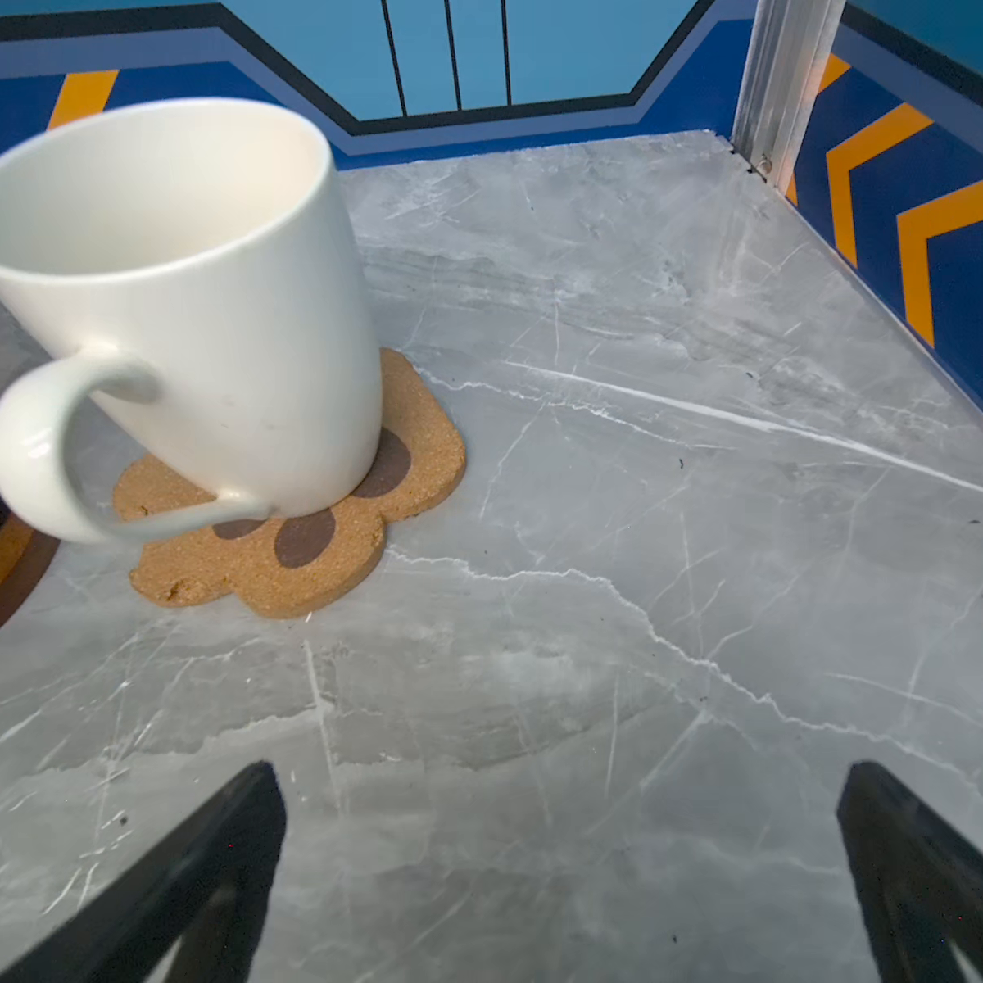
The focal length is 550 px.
how far left-right is the coaster at (290, 564) relative to the hand
Round it. left: 10 centimetres
Along the gripper's pointing direction, would the coaster at (290, 564) lie beyond a 21 centimetres advance? (Y/N) N
